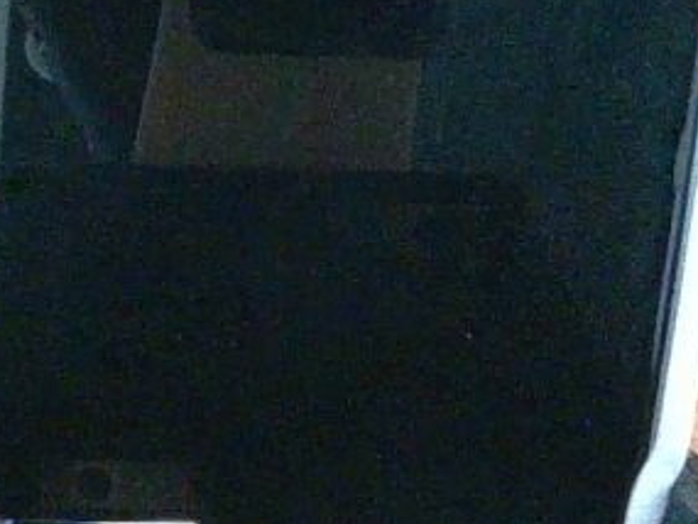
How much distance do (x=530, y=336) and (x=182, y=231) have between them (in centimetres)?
3.1

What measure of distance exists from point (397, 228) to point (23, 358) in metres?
0.035

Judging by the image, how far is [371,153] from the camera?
80 millimetres

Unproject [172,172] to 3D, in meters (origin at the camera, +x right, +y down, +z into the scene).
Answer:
(-0.015, -0.007, 0.080)

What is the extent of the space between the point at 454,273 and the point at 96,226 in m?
0.031

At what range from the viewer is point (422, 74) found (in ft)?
0.257

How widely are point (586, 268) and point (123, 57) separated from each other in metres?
0.043

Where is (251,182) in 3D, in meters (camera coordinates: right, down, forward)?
(-0.008, -0.007, 0.080)

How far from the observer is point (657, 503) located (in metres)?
0.090

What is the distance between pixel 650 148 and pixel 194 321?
4.1cm

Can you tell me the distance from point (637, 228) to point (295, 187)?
2.9 cm

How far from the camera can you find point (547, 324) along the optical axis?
0.282ft

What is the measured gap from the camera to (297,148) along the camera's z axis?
3.14 inches

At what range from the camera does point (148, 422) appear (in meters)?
0.088

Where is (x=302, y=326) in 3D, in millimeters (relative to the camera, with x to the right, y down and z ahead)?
(-4, 6, 85)

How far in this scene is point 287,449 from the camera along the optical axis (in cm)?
8.9

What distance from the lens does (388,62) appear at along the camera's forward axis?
7.8cm

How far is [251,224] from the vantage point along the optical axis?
82 millimetres
